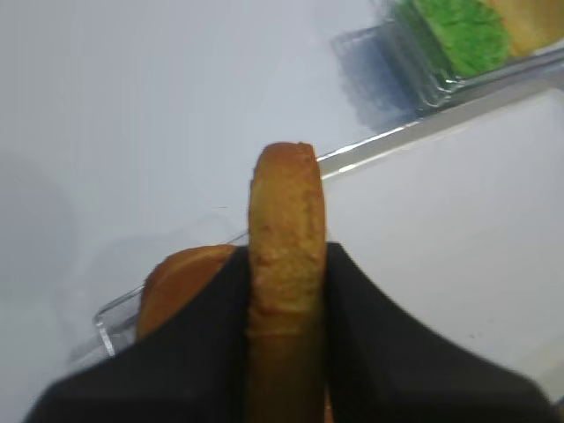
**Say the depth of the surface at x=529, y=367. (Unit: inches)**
Around 14.1 in

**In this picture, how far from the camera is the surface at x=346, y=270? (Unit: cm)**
Around 10.1 cm

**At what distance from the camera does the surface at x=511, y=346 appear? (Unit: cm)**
Around 36.2 cm

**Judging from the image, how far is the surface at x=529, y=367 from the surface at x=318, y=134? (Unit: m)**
Around 0.265 m

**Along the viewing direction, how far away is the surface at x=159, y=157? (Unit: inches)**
Around 14.7 in

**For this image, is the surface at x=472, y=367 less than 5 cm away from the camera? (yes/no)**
No

